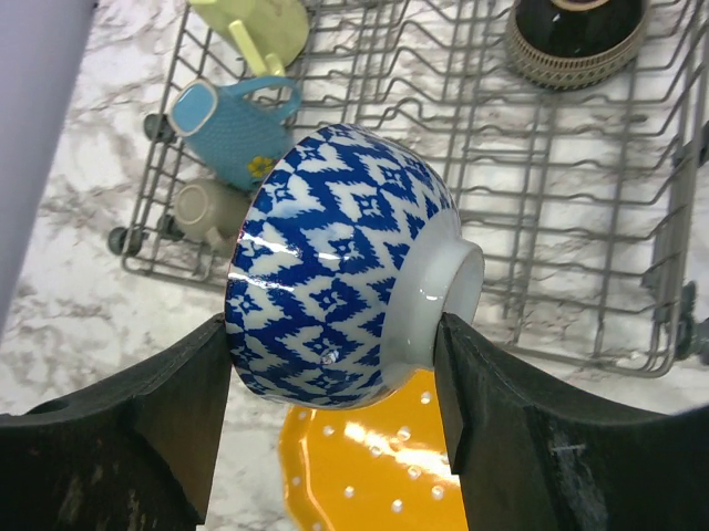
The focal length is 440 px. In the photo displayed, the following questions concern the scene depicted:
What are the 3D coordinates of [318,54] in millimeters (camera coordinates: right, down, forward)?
(-44, -237, 477)

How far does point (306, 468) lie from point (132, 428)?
315mm

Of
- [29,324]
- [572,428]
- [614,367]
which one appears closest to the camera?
[572,428]

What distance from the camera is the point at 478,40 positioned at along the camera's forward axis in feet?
1.375

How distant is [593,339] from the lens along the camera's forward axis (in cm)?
34.6

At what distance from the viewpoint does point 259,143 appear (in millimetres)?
412

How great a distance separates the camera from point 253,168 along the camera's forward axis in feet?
1.381

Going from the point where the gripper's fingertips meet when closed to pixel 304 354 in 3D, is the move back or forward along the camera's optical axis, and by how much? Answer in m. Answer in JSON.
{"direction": "back", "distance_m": 0.023}

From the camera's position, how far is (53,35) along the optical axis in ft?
2.043

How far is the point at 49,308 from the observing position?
0.563 m

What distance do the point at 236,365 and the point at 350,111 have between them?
37.3cm

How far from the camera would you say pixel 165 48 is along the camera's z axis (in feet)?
1.855

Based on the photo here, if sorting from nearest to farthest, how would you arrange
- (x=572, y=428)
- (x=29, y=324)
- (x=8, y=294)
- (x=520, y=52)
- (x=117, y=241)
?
(x=572, y=428) < (x=520, y=52) < (x=117, y=241) < (x=29, y=324) < (x=8, y=294)

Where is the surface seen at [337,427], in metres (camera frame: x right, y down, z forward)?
(-0.017, 0.132, 0.358)

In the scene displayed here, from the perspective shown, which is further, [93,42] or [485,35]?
[93,42]

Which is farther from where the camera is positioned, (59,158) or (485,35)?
(59,158)

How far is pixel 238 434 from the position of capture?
1.445ft

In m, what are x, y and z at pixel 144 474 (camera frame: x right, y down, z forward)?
(-0.042, 0.041, 0.085)

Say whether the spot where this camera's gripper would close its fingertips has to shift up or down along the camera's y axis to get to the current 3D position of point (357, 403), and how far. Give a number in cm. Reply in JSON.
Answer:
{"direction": "down", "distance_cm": 2.6}

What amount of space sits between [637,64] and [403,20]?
0.225 meters

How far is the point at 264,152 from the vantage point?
418 mm

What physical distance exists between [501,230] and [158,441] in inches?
13.59

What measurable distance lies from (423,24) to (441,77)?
2.56 inches

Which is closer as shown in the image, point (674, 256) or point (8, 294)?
point (674, 256)

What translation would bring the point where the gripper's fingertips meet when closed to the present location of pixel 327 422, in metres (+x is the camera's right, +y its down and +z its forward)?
(-0.020, 0.109, 0.214)

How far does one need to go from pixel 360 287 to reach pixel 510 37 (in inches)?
13.72

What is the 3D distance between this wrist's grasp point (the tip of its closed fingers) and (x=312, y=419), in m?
0.246
